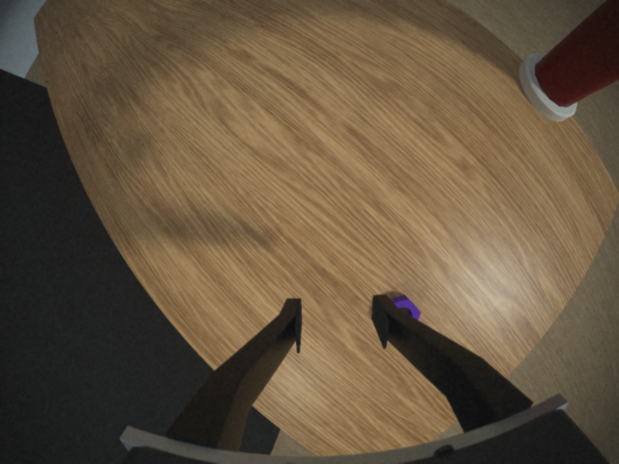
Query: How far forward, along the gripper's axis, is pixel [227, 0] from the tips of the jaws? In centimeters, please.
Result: Approx. 19.6 cm
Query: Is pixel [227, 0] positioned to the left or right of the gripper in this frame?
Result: Left
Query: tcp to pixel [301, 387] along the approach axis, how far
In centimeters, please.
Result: Approx. 9.2 cm
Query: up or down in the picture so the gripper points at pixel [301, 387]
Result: Down
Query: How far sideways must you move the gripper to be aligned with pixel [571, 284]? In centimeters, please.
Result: 30.1 cm right
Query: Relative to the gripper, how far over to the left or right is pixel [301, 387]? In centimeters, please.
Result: 2.5 cm left
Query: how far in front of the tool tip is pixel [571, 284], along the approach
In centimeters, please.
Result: Approx. 6.7 cm
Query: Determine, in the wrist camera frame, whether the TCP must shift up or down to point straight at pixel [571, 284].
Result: Down
